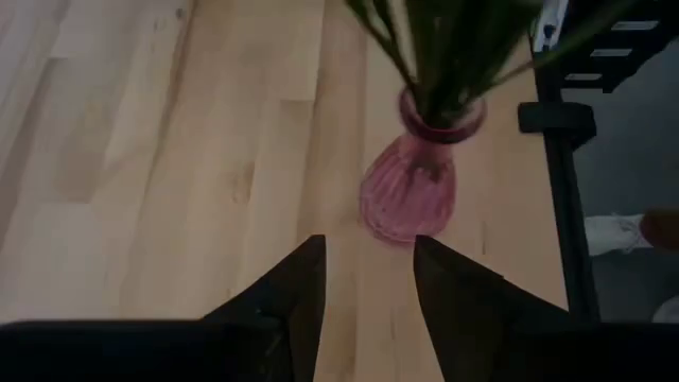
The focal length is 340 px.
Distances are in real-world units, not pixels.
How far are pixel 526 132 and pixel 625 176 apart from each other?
3.364ft

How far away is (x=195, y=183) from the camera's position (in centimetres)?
28.8

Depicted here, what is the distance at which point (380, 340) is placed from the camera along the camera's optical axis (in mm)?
237

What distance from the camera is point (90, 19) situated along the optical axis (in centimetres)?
36.1

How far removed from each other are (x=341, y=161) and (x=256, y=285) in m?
0.218

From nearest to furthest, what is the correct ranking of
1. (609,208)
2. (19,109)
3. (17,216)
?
(17,216) → (19,109) → (609,208)

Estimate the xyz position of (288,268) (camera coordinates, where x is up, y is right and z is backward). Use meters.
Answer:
(-0.018, -0.013, -0.081)

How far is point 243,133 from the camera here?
0.986 feet

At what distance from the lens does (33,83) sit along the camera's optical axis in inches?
13.32

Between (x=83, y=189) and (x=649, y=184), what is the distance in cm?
134.8

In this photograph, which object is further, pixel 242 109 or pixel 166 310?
pixel 242 109

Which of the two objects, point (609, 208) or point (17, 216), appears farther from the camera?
point (609, 208)

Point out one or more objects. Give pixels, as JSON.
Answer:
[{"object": "pink ribbed vase", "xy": [408, 191]}]

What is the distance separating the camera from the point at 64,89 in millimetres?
333

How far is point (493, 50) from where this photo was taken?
4.12 inches

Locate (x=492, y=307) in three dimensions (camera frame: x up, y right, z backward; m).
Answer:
(-0.021, 0.028, -0.063)

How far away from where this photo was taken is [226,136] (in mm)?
301

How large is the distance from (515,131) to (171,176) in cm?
29.1
